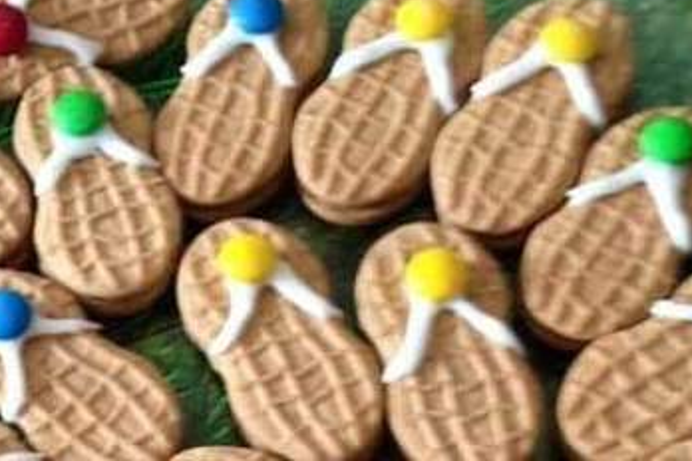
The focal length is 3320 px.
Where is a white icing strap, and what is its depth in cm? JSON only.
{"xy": [400, 44], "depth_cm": 73.5}
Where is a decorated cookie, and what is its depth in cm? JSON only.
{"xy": [50, 14], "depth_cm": 75.6}
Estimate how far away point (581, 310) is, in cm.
70.1
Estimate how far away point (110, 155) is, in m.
0.73
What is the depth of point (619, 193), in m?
0.71
